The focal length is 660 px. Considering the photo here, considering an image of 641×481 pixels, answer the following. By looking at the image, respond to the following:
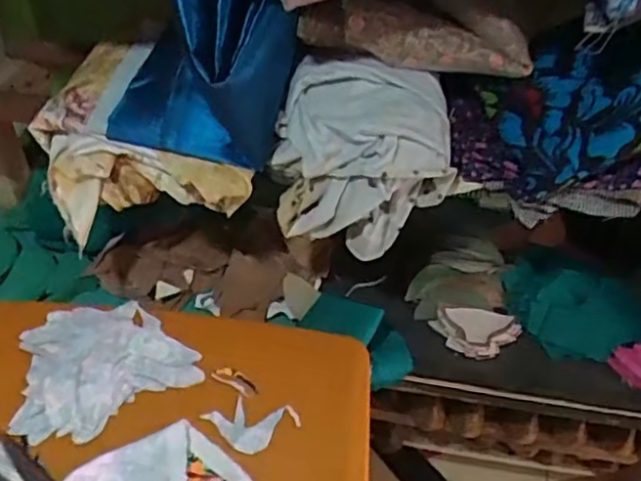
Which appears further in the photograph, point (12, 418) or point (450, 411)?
point (450, 411)

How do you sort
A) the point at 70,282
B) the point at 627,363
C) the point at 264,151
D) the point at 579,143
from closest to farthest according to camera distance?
the point at 579,143 < the point at 264,151 < the point at 627,363 < the point at 70,282

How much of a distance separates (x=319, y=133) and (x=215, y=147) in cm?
11.2

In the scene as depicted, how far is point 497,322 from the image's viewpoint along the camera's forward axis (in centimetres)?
88.1

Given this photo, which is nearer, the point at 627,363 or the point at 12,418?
the point at 12,418

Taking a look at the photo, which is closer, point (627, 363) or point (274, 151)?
point (274, 151)

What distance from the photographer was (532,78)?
0.719 meters

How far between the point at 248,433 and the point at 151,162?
1.010 feet

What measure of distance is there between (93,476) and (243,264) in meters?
0.403

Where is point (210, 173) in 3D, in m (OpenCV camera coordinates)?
(-0.119, -0.072, 0.714)

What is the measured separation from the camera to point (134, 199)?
776mm

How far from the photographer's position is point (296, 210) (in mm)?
733

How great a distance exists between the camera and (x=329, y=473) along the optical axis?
669mm

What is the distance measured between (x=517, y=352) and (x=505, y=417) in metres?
0.190

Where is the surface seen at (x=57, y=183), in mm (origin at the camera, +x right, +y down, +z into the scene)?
(-298, -65, 748)

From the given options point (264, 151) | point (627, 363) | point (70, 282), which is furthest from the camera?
point (70, 282)

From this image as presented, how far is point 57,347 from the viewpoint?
742 millimetres

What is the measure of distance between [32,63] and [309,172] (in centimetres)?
55.6

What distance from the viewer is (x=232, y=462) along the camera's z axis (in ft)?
2.128

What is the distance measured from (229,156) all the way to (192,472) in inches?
12.75

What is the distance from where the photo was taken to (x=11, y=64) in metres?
0.985

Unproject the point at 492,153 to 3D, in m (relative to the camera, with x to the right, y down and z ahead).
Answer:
(0.183, -0.092, 0.702)

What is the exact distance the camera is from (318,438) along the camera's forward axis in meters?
0.684
